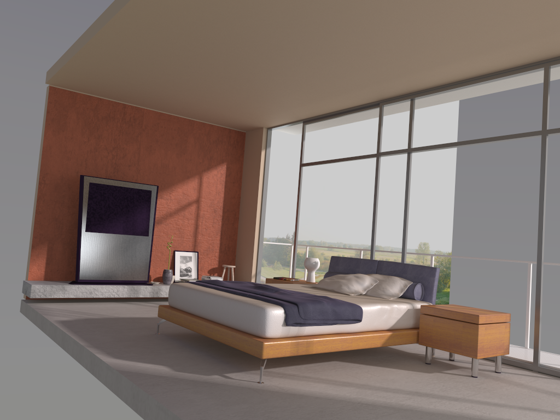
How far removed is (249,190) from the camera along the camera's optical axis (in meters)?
8.99

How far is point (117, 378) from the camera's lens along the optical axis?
370cm

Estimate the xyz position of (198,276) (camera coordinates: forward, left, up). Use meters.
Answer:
(8.64, 1.45, -1.18)

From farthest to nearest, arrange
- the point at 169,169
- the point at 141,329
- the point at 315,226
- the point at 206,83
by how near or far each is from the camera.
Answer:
the point at 315,226
the point at 169,169
the point at 206,83
the point at 141,329

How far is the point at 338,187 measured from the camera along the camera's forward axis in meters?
25.7

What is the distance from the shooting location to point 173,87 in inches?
270

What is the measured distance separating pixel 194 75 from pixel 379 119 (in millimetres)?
2583

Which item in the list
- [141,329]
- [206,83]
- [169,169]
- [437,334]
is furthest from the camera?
[169,169]

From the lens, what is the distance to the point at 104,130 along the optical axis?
7668 millimetres

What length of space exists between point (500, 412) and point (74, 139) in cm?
664

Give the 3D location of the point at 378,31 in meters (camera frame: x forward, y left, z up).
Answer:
(4.64, -0.94, 1.71)

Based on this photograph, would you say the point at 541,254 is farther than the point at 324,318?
Yes

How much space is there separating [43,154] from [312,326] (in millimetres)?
5154

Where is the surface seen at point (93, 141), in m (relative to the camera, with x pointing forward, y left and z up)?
(7.56, 2.91, 1.07)

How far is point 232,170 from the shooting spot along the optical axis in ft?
29.8

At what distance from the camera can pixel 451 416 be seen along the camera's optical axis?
3251 mm

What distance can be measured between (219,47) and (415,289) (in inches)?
134

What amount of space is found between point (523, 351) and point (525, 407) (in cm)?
202

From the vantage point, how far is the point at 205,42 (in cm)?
522

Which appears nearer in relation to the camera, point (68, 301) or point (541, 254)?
point (541, 254)

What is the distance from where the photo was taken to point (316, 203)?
25.7m

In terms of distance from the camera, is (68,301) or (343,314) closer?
(343,314)

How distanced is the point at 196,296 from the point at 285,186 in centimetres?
2121
